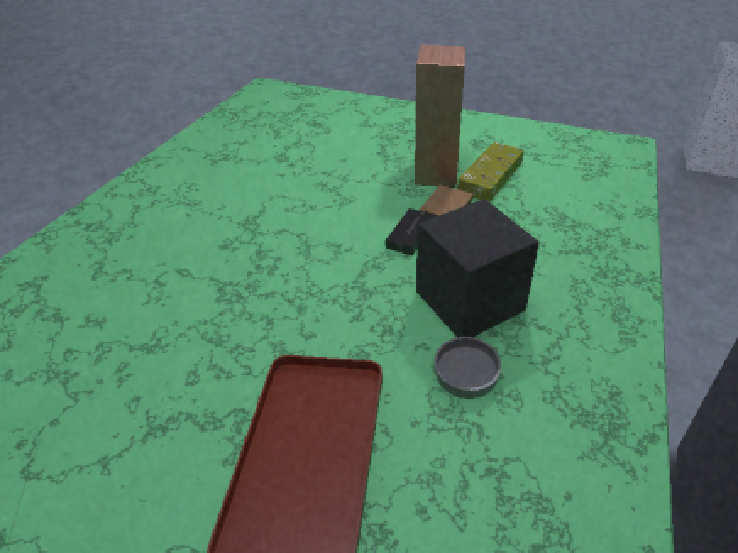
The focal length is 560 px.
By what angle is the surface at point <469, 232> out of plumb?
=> 90°
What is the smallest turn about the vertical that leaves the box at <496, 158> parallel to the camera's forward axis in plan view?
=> 36°
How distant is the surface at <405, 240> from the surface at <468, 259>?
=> 15.6 cm
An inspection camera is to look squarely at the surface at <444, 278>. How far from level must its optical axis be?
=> 0°
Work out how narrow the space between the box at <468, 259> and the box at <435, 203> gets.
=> 7.6 cm
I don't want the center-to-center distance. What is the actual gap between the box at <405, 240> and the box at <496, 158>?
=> 7.5 cm
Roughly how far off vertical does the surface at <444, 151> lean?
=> 0°
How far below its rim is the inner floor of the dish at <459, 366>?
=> 1.1 cm
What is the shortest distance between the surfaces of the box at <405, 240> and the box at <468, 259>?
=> 5.1 cm
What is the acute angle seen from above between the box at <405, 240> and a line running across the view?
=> 64°
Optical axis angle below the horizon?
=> 43°
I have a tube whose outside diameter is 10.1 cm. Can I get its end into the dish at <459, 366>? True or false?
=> false
